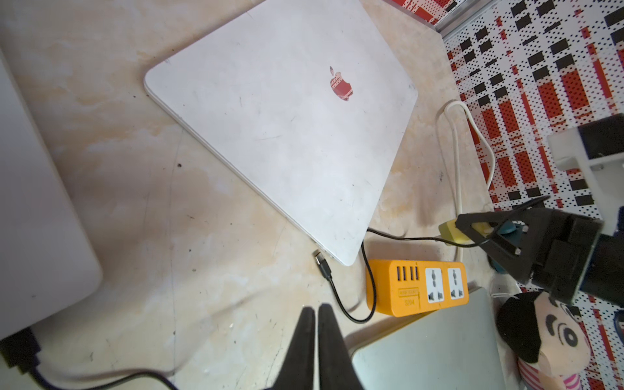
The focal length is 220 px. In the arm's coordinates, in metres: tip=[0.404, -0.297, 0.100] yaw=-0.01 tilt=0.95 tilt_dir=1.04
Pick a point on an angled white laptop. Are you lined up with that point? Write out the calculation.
Angled white laptop: at (293, 92)
Going straight down, the gripper lands at: (249, 296)
Offset right in the image ≈ 0.020 m
Offset up in the image ≈ 0.168 m
Image right, in the arm's axes = (cos(yaw), sin(yaw)) = (cos(-0.01), sin(-0.01)) = (1.000, -0.010)
Image up, in the arm's axes = (-sin(yaw), cos(yaw)) = (0.010, 1.000)
Move = offset right · image right + offset up · image up = 0.020 · (1.000, -0.010) + 0.168 · (0.010, 1.000) = (0.022, 0.168) m
Target = tip + move = (0.404, -0.297) + (0.022, 0.168) = (0.426, -0.129) m
Distance to move = √(0.022² + 0.168²) = 0.169 m
Lined up (within 0.02 m)? 0.169 ≥ 0.02, so no
